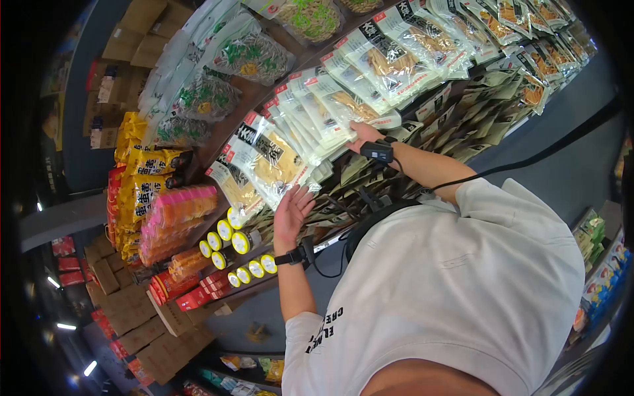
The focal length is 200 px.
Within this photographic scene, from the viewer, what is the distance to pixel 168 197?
56.5 centimetres

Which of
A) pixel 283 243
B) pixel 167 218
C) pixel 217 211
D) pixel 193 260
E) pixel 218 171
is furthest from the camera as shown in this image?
pixel 193 260

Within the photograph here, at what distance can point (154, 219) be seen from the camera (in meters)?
0.582

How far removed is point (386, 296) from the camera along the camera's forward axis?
0.222 m

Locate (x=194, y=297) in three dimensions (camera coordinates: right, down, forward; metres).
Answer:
(-0.947, 0.673, 1.090)

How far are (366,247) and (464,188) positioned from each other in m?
0.210

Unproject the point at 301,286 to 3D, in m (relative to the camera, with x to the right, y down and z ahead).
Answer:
(-0.063, 0.202, 0.456)

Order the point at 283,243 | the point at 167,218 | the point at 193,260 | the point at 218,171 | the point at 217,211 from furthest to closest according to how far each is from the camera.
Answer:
the point at 193,260 > the point at 217,211 > the point at 218,171 > the point at 167,218 > the point at 283,243

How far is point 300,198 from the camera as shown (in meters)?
0.563

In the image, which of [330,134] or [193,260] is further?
[193,260]

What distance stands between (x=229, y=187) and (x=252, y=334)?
2.200 metres

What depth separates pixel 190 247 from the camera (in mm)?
1024

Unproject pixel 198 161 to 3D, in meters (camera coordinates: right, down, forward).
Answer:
(-0.531, -0.166, 0.701)

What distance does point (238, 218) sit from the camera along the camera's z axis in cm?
77.7

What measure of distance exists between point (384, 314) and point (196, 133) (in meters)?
0.772

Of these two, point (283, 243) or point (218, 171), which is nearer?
point (283, 243)

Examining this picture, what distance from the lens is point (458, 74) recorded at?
0.409 metres

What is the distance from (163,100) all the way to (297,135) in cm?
45.7

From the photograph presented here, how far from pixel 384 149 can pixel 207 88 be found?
0.520 m

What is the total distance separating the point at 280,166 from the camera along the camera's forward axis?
2.004ft

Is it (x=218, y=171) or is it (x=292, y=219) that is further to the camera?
(x=218, y=171)

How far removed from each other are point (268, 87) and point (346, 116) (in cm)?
26.4

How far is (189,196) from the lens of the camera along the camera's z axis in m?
0.653
